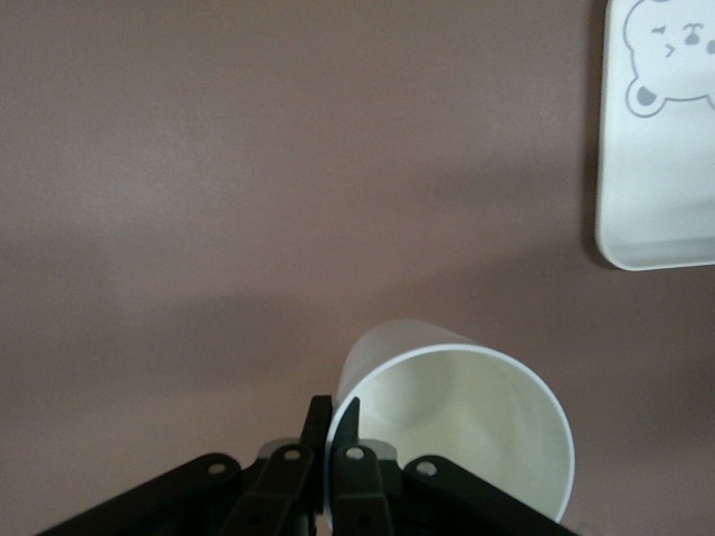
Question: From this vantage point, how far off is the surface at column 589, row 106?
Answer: Approximately 32.4 centimeters.

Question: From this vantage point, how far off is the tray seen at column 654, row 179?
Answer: Approximately 33.4 centimeters.

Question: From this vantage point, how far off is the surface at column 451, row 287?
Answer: Approximately 34.9 centimeters.

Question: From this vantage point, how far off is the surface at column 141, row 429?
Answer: Approximately 36.3 centimeters.

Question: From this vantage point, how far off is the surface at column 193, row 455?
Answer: Approximately 37.0 centimeters.

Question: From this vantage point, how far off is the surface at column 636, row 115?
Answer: Approximately 32.4 centimeters.

